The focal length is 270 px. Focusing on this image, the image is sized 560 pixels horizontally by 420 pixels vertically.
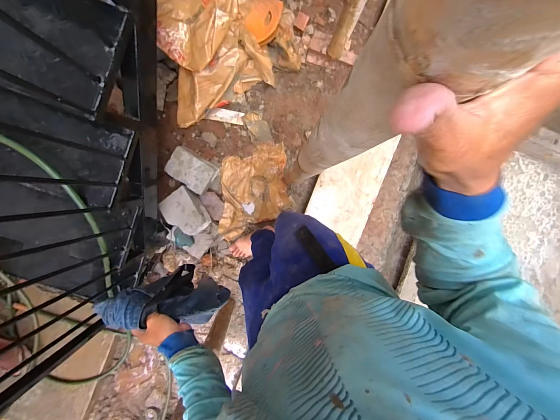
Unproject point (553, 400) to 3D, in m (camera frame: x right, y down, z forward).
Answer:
(0.161, 0.112, 0.160)

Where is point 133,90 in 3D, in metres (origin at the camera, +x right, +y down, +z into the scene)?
(-0.395, -0.323, 0.726)

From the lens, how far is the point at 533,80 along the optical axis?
0.12m

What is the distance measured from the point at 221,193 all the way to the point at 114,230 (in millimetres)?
530

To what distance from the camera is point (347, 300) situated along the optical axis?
311mm

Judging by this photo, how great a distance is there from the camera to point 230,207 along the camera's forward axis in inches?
52.43

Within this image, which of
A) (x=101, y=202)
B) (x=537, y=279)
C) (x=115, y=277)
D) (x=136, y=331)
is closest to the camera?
(x=136, y=331)

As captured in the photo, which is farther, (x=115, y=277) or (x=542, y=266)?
(x=542, y=266)

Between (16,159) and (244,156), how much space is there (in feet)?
2.64

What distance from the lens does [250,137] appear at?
1297mm

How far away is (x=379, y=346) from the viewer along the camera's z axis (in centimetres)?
23.0

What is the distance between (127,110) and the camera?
2.473 feet

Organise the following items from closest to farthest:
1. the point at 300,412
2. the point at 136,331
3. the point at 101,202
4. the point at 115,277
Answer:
the point at 300,412 < the point at 136,331 < the point at 101,202 < the point at 115,277

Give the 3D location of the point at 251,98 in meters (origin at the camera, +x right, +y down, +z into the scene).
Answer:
(-0.134, -0.532, 1.287)

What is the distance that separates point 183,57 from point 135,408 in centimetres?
170.3

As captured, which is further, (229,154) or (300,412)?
(229,154)

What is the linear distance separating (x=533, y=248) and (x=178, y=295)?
1780 millimetres

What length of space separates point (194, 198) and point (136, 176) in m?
0.36

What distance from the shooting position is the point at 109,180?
775 mm

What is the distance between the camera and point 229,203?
1334 mm

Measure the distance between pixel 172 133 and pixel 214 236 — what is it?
52.2 centimetres

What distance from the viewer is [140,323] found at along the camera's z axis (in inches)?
21.14

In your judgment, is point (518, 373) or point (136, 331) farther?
point (136, 331)
